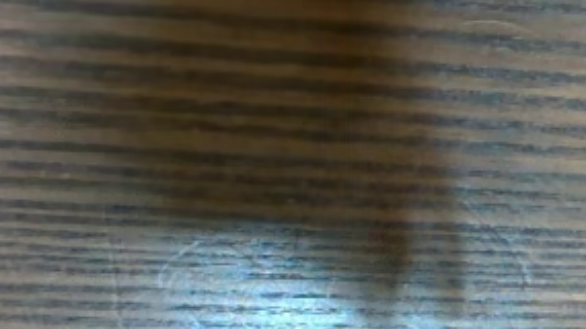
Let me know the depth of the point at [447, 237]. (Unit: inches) approx. 3.9 in
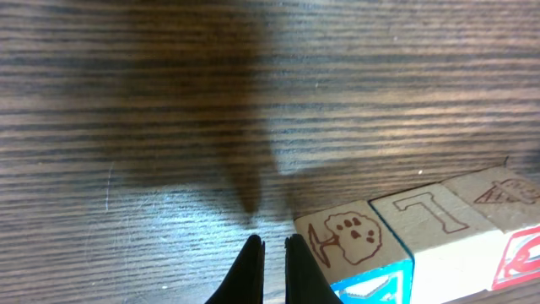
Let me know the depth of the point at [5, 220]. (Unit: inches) approx. 3.3 in
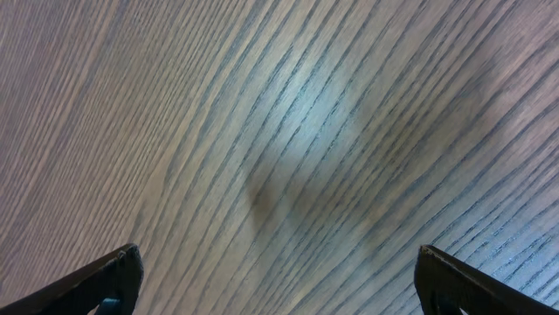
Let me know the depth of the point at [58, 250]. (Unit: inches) approx. 9.1 in
